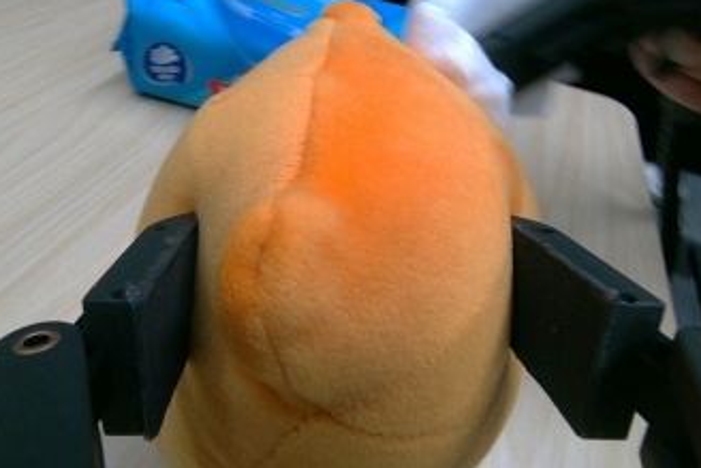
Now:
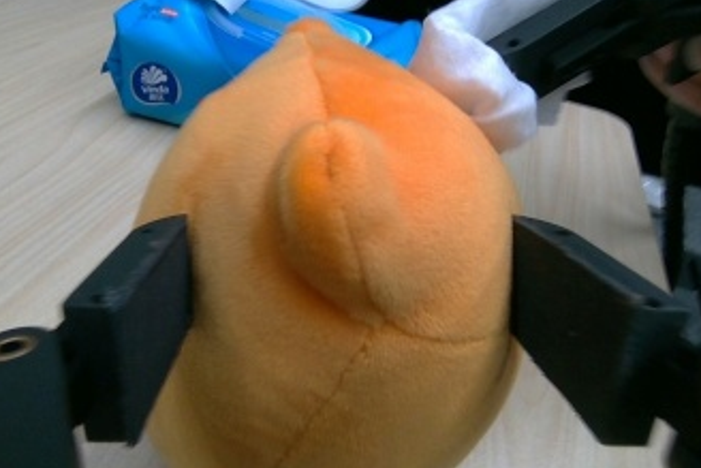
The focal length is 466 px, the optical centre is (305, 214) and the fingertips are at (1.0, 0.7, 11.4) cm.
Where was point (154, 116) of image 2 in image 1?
[164, 96]
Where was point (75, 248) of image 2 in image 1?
[89, 225]
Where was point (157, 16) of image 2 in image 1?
out of view
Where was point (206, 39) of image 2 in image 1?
[216, 19]
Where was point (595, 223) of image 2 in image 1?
[596, 208]
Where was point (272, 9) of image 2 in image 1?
out of view
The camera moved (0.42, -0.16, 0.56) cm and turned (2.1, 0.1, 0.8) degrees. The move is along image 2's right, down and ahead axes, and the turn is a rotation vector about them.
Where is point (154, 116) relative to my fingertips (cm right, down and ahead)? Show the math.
Match in image 1: (164, 96)
Lens distortion: small
Corrected for the turn = (164, 96) rotated by (-2.1, -0.1, -0.8) degrees = (163, 116)
Parallax in x = 163 − 154 = 9 px, too small to triangulate
Depth ≈ 30.9 cm
Right of the camera = (x − centre x) × depth / focal length = (154 − 305) × 30.9 / 466 = -10.0 cm
Down from the camera = (y − centre y) × depth / focal length = (116 − 214) × 30.9 / 466 = -6.5 cm
Offset = (right, down, depth) − fingertips = (-10.0, -6.5, 30.9) − (1.0, 0.7, 11.4) = (-11.0, -7.2, 19.5) cm
Between the fingers? no
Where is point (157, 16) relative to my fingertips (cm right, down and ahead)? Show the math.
Match in image 1: out of view, so can't triangulate
Depth ≈ 28.6 cm
Right of the camera ≈ -9.2 cm
Down from the camera ≈ -12.3 cm
Offset = (right, down, depth) − fingertips = (-9.2, -12.3, 28.6) − (1.0, 0.7, 11.4) = (-10.2, -13.0, 17.2) cm
Between the fingers? no
